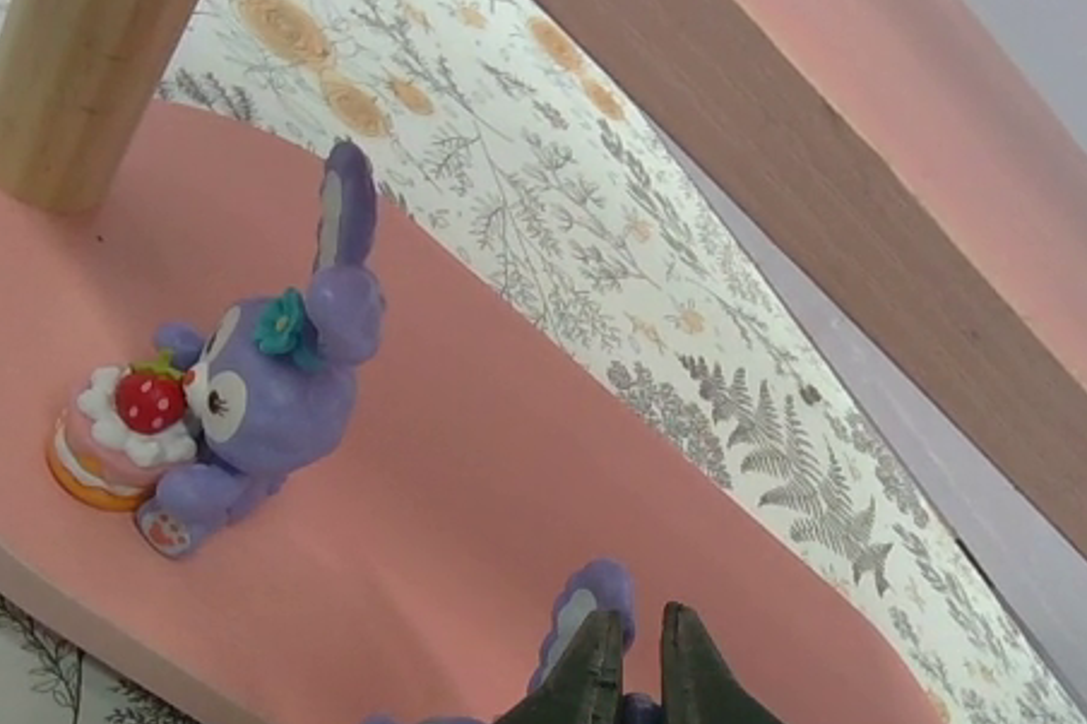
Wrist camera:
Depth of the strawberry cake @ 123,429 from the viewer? Roughly 7.2 inches.
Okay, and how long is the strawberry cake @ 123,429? I make the strawberry cake @ 123,429 about 1.3 inches.
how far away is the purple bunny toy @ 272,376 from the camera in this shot Approximately 6.9 inches.
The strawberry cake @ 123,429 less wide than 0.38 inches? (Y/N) N
